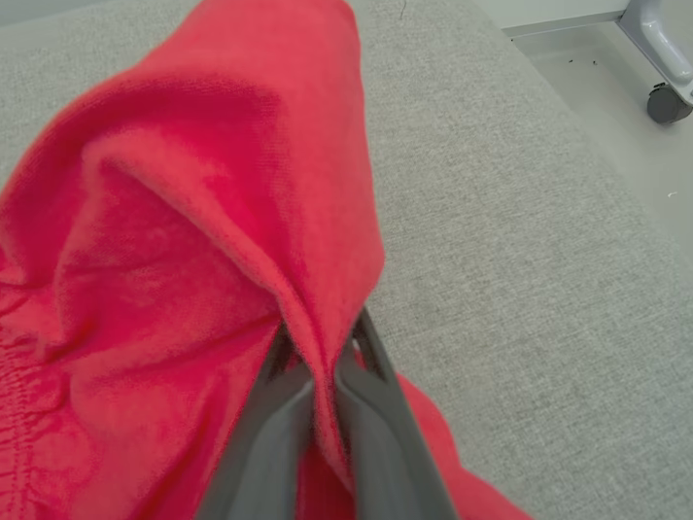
### Judging from the image, how far is the spot at (x=479, y=455) from the spot at (x=58, y=470)?
Options: 4 cm | 6 cm | 14 cm | 9 cm
14 cm

### distance camera the spot at (x=369, y=62)
Options: 15 cm | 27 cm | 8 cm | 4 cm
27 cm

### How far is the spot at (x=494, y=459) from where the picture was taken?
Options: 37 cm | 18 cm
18 cm

### What's the depth of the spot at (x=58, y=470) in this frame?
Options: 9 cm | 27 cm | 13 cm | 18 cm
13 cm

